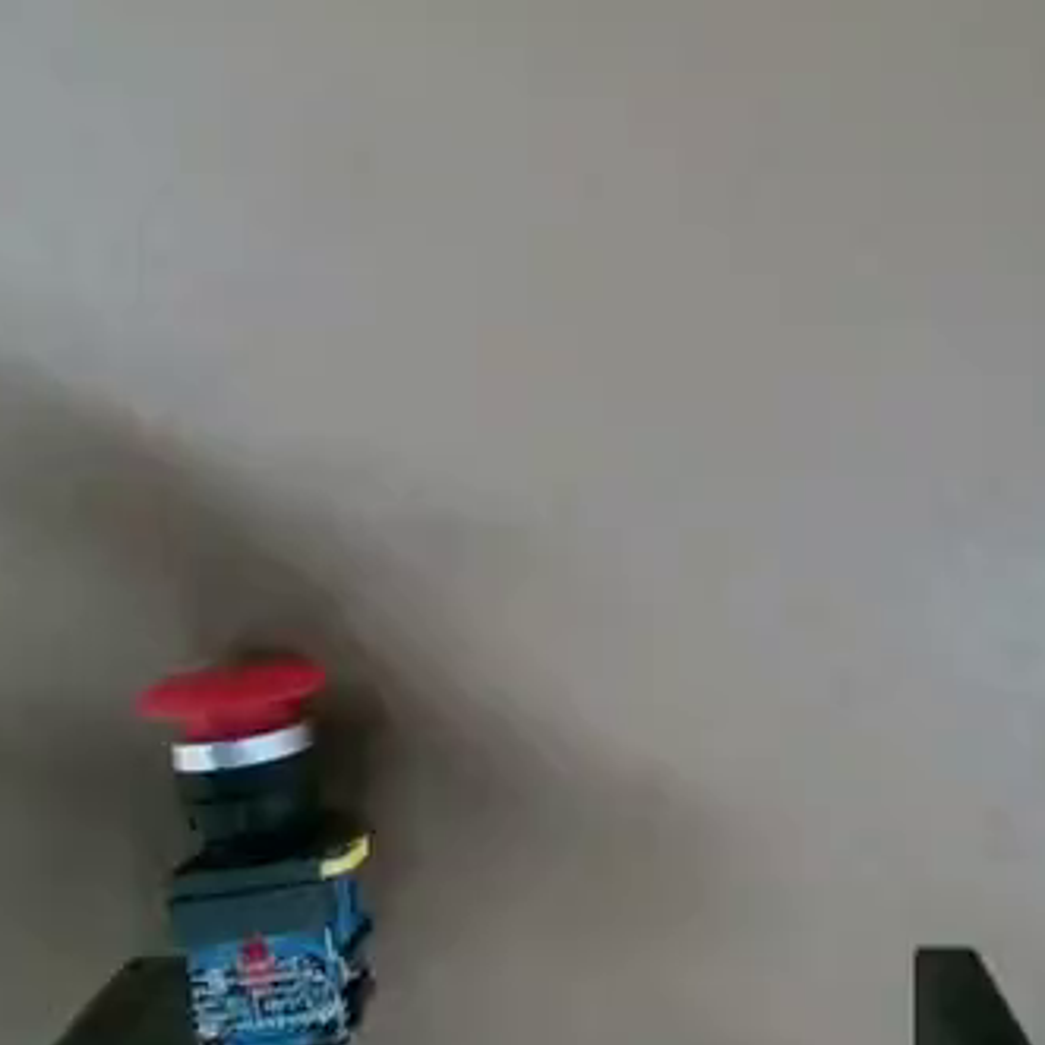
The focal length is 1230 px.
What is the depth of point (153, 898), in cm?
27.0
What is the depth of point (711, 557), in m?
0.271
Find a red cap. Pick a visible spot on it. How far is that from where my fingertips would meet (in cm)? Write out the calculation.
Where the fingertips would meet: pixel (565, 960), depth: about 15.6 cm
Red cap: pixel (254, 699), depth: about 24.9 cm
Forward = object depth - fingertip depth = 24.9 - 15.6 = 9.3 cm
Right of the fingertips: about -6.9 cm
Down from the fingertips: about -2.1 cm
Total distance = sqrt(forward^2 + right^2 + down^2) = sqrt(9.3^2 + (-6.9)^2 + (-2.1)^2) = 11.8 cm
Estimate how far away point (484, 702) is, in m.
0.271
